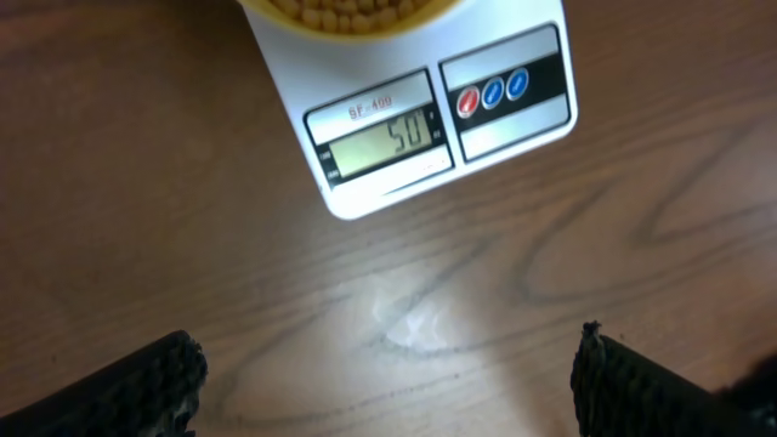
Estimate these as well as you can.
Where is the scale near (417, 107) left-right relative to the gripper fingers, and how far? I need it in centimeters.

1.4 cm to the right

How far must the jaws travel forward to reach the level of the scale?
1: 13.7 cm 2: 7.2 cm 3: 49.4 cm 4: 26.0 cm

1: 13.7 cm

vertical offset, wrist-cam image, gripper line to the scale
1: 3.4 cm down 2: 3.4 cm up

2: 3.4 cm up

